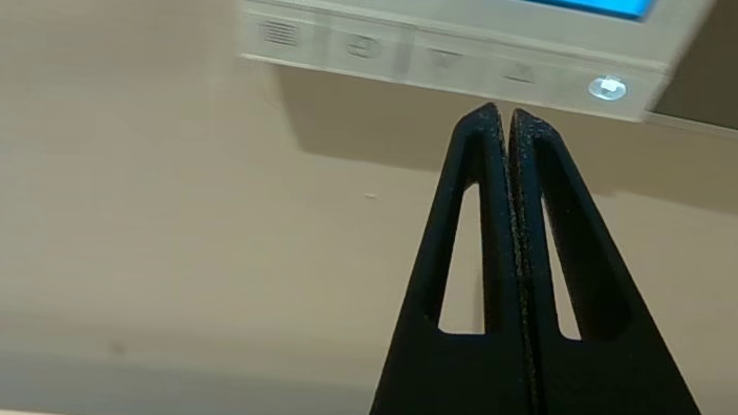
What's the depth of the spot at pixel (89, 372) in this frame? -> ~304 mm.
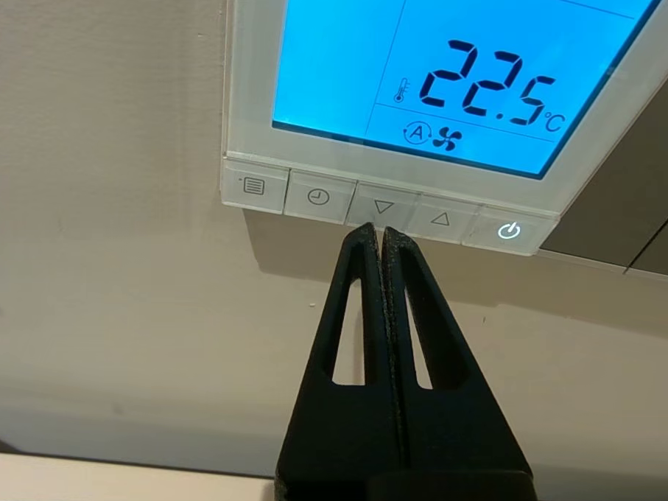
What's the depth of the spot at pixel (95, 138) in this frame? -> ~130 mm.
